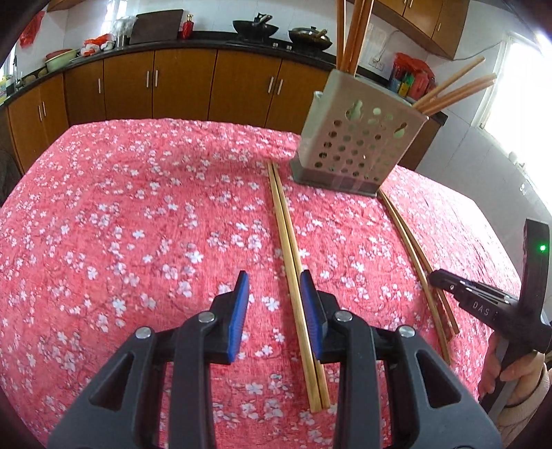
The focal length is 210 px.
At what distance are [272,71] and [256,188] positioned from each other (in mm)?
1161

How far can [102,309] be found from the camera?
4.11 inches

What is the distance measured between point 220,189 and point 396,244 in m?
0.215

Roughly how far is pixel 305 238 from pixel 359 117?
13.8 centimetres

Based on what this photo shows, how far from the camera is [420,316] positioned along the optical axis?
0.166 metres

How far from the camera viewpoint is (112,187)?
17.8 centimetres

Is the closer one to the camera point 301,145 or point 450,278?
point 450,278

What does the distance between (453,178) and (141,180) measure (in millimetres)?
2067

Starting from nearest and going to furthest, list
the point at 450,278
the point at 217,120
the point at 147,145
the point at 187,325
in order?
the point at 187,325
the point at 450,278
the point at 147,145
the point at 217,120

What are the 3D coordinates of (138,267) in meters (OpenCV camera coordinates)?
(-0.105, 0.032, 0.136)

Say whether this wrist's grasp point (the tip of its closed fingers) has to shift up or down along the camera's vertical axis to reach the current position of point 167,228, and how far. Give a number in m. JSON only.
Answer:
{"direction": "up", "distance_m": 0.032}

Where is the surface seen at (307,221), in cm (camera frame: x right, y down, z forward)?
(3.3, -0.4, 21.6)

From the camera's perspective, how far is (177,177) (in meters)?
0.212

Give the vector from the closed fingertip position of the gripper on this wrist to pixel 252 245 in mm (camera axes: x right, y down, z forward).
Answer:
(-19, -18, 48)

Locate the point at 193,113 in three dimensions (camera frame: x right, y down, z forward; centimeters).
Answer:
(-51.3, -70.2, 112.2)

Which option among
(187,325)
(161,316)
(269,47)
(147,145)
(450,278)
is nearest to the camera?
(187,325)

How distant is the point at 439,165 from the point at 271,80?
5.286ft

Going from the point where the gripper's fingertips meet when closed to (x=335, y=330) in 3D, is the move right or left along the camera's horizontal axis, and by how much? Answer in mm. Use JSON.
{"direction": "right", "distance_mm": 24}

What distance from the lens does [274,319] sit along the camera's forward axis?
141 millimetres

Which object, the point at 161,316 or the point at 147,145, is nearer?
the point at 161,316

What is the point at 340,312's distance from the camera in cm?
7.8

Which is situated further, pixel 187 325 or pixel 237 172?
pixel 237 172

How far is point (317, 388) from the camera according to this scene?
0.110 metres

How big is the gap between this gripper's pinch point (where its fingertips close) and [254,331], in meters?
0.040

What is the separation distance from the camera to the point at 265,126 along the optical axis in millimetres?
1295

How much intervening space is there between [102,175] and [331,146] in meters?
0.269

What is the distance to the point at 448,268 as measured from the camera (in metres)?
0.228
